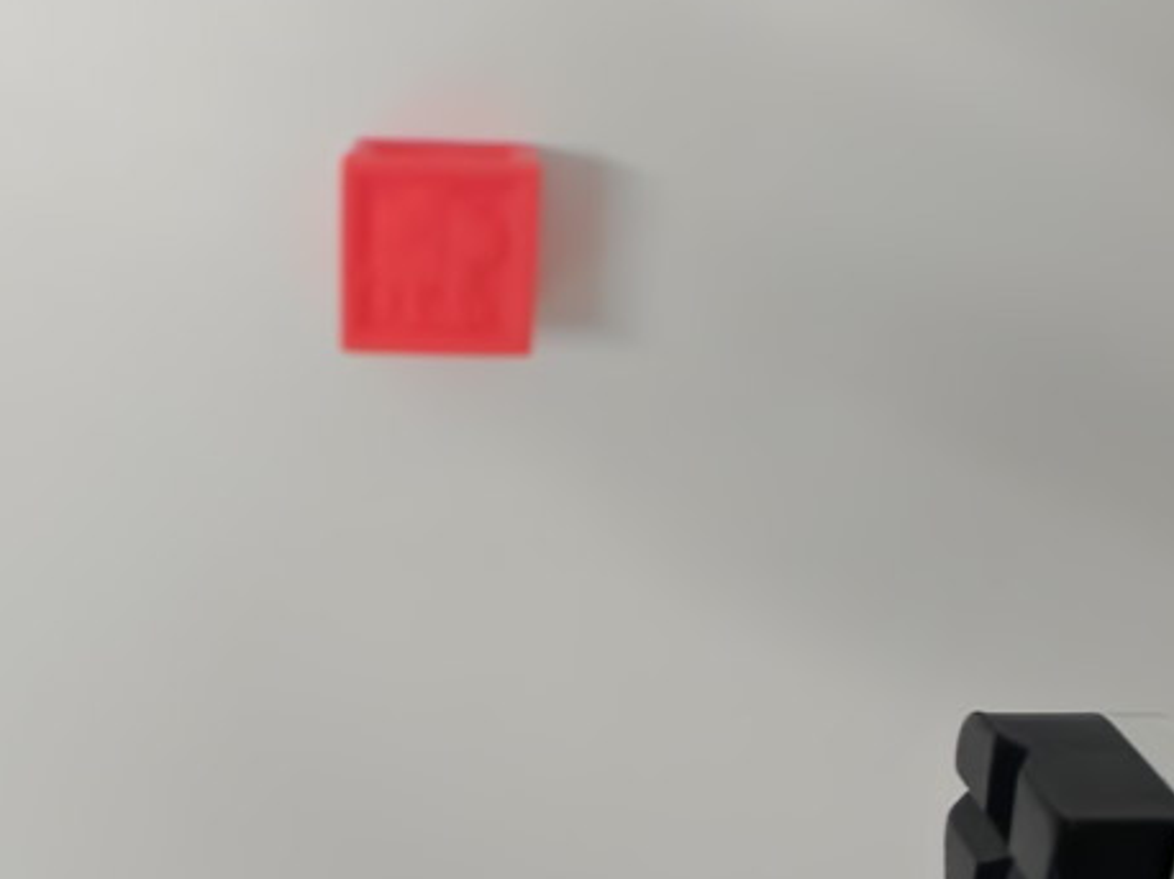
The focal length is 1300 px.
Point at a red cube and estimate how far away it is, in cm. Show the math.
Pixel: (439, 216)
Opposite edges: (344, 247), (537, 247)
Span in pixels = 537 - 344 = 193 px
Physical span: about 5.3 cm
Depth = focal length * physical span / span in pixels = 1300 * 5.3 / 193 = 35.7 cm
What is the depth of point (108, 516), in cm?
42.9
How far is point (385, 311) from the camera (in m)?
0.359
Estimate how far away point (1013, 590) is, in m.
0.437
